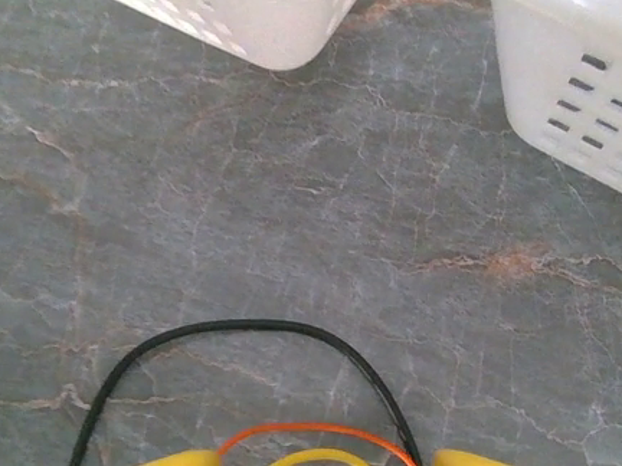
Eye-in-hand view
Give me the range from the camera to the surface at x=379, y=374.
approximately 175 millimeters
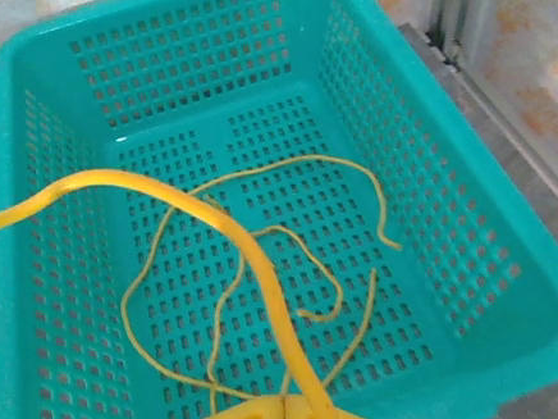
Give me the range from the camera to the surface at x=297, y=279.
approximately 343 millimeters
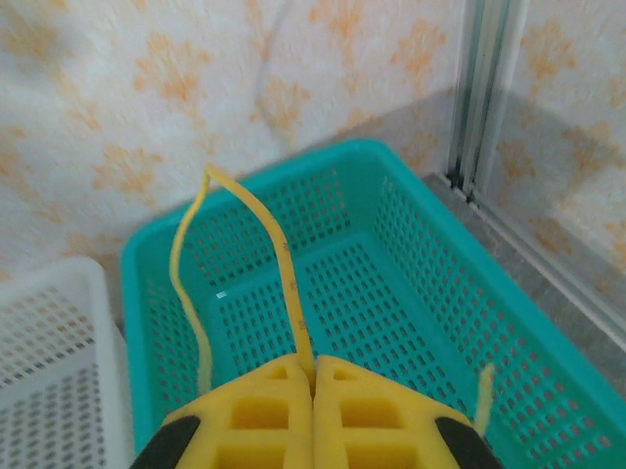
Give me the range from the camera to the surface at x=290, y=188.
approximately 376 millimeters
